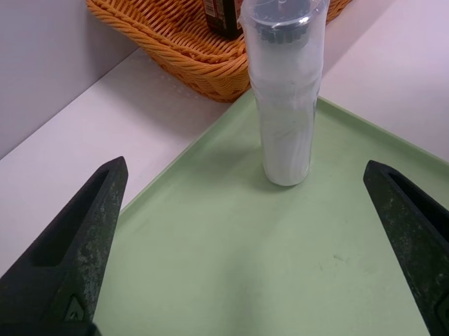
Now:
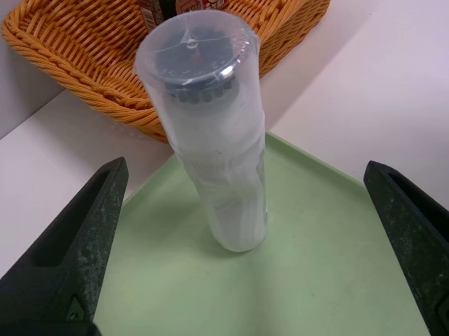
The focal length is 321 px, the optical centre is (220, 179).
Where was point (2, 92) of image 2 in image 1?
[79, 57]
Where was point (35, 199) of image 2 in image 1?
[108, 147]
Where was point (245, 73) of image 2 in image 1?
[317, 23]
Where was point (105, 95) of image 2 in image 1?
[182, 53]
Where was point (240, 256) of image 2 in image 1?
[286, 191]
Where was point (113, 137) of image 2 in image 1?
[172, 97]
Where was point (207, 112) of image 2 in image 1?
[289, 49]
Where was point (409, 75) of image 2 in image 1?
[437, 45]
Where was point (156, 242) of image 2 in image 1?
[214, 180]
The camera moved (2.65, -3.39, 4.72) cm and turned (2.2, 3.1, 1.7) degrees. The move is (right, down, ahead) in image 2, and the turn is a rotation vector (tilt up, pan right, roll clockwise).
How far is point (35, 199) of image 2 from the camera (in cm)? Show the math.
Match in image 1: (108, 147)
Lens distortion: small
Corrected for the turn = (108, 147) rotated by (-2.2, -3.1, -1.7) degrees = (88, 163)
Disparity in x = 88 - 35 = 53 px
Pixels from centre = 88 - 220 = -132 px
Depth = (focal length · move right - pixels from centre · move ahead) / disparity = (321 · 2.65 - (-132) · 4.72) / 53 = (850.65 - (-623.04)) / 53 = 1473.69 / 53 = 27.8 cm
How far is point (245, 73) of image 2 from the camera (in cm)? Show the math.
Match in image 1: (317, 23)
Lens distortion: small
Corrected for the turn = (317, 23) rotated by (-2.2, -3.1, -1.7) degrees = (292, 38)
Disparity in x = 292 - 245 = 47 px
Pixels from centre = 292 - 220 = 72 px
Depth = (focal length · move right - pixels from centre · move ahead) / disparity = (321 · 2.65 - 72 · 4.72) / 47 = (850.65 - 339.84) / 47 = 510.81 / 47 = 10.9 cm
